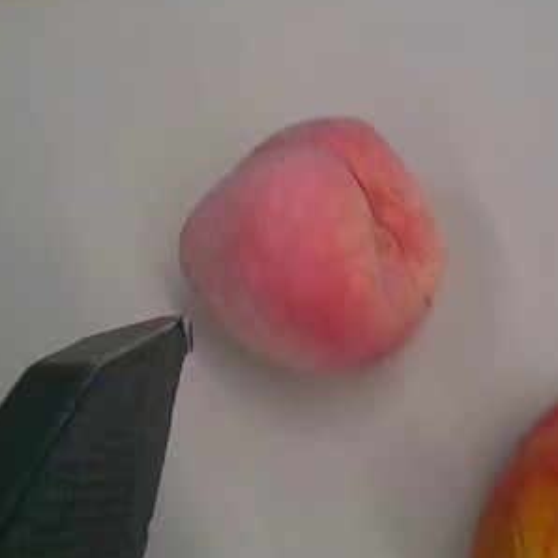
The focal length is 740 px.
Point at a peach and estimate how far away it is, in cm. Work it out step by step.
Pixel: (311, 253)
Opposite edges: (240, 165), (402, 341)
Apparent span = √((402 - 240)² + (341 - 165)²) = 239 px
Real span ≈ 5.8 cm
Depth = focal length × real span / apparent span = 740 × 5.8 / 239 = 18.0 cm
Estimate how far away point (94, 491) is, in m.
0.071
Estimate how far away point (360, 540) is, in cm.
18.7
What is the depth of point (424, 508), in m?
0.192
